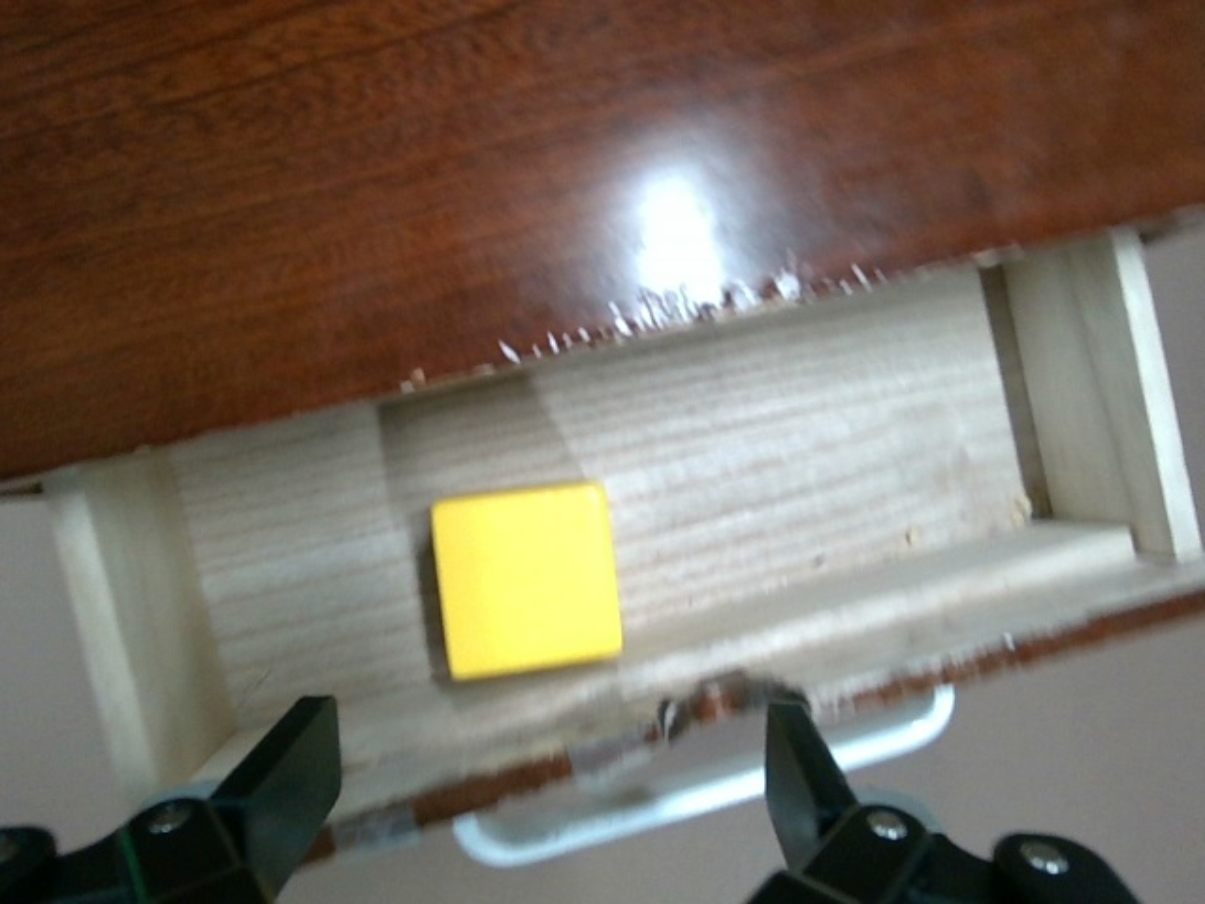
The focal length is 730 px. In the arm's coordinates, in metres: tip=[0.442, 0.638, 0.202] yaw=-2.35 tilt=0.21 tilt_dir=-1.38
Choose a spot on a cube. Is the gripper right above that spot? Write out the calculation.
Cube: at (526, 579)
Spot straight below the gripper: (549, 670)
Error right in the image ~ -0.007 m
Error up in the image ~ 0.028 m
Image right, in the arm's axes = (cos(yaw), sin(yaw)) = (cos(-2.35), sin(-2.35)) = (-0.703, -0.711)
Image up, in the arm's axes = (-sin(yaw), cos(yaw)) = (0.711, -0.703)
Move = error right * image right + error up * image up = -0.007 * (-0.703, -0.711) + 0.028 * (0.711, -0.703) = (0.025, -0.015) m
Target = tip + move = (0.442, 0.638) + (0.025, -0.015) = (0.467, 0.623) m
Distance to move = sqrt(0.025**2 + (-0.015)**2) = 0.029 m
Lined up (within 0.02 m)? 0.029 >= 0.02, so no
